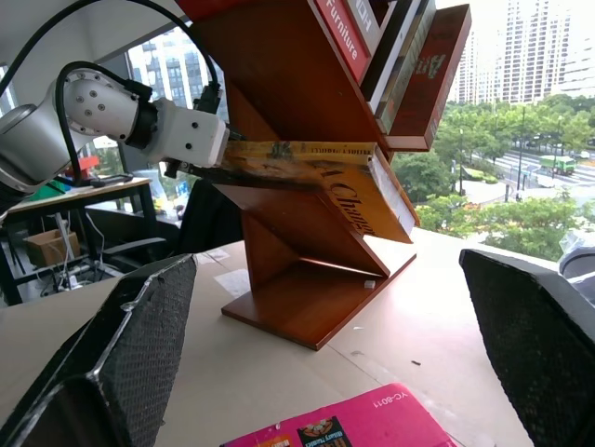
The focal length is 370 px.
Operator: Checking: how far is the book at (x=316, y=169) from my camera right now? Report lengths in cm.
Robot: About 34.6 centimetres
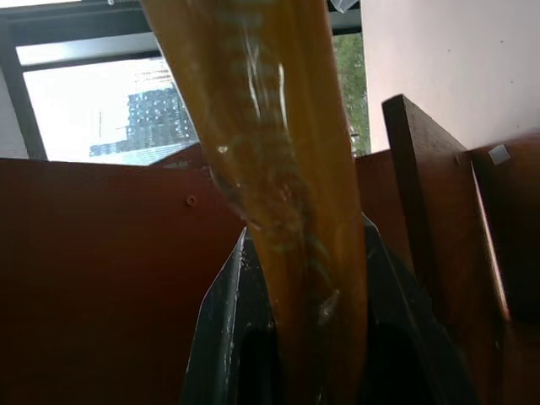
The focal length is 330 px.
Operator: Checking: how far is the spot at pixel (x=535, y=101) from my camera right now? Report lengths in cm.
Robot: About 26.6 centimetres
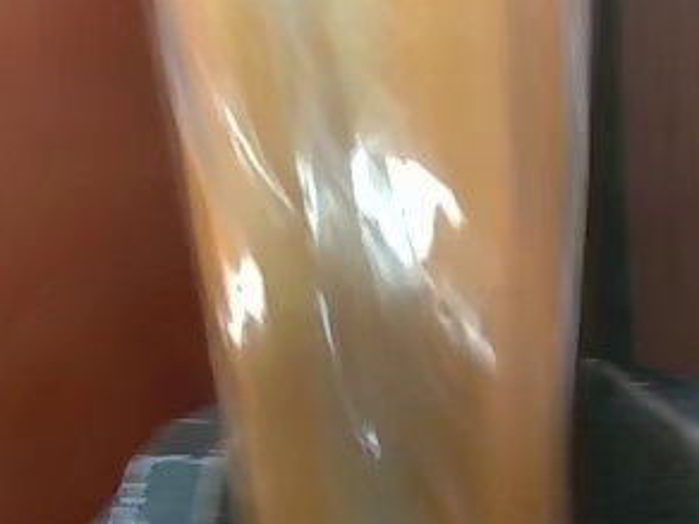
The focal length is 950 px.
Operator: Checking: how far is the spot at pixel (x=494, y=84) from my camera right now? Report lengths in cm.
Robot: About 6.3 centimetres
